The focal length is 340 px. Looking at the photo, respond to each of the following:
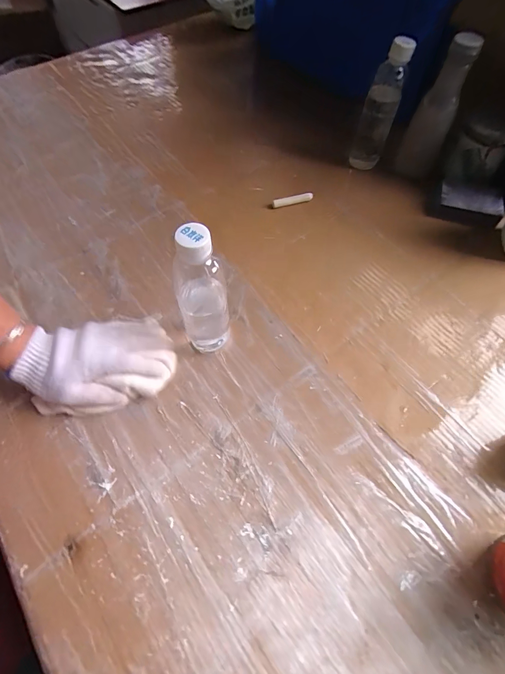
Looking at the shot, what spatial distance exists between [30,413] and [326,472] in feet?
1.190

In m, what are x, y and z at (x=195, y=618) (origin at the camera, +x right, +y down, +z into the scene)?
(-0.054, 0.265, 0.317)

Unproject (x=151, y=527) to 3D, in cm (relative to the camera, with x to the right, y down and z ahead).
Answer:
(-10.6, 20.0, 35.3)

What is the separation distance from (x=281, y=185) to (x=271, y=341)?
0.309 metres

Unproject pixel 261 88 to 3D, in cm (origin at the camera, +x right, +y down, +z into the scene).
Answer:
(2.6, -68.4, 92.8)

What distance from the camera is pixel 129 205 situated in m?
0.581

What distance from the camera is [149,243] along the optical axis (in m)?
0.551

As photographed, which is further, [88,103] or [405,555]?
[88,103]

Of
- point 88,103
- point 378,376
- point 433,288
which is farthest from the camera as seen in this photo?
point 88,103

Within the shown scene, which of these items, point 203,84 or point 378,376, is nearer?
point 378,376

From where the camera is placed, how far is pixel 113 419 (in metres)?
0.405

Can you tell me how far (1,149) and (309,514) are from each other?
837 mm

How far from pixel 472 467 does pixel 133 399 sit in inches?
16.01

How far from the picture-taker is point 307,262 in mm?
531

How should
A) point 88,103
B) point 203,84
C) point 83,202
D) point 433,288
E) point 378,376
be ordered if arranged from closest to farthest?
1. point 378,376
2. point 433,288
3. point 83,202
4. point 88,103
5. point 203,84

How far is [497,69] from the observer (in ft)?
1.961

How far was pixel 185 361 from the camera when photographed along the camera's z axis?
0.444m

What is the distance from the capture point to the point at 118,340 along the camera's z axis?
40.0 cm

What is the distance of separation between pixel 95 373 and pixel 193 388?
0.115m

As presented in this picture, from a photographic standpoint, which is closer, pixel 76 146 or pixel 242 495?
pixel 242 495

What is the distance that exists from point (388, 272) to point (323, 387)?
0.215m

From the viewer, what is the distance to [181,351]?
45.2 cm

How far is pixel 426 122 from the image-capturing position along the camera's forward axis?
550mm
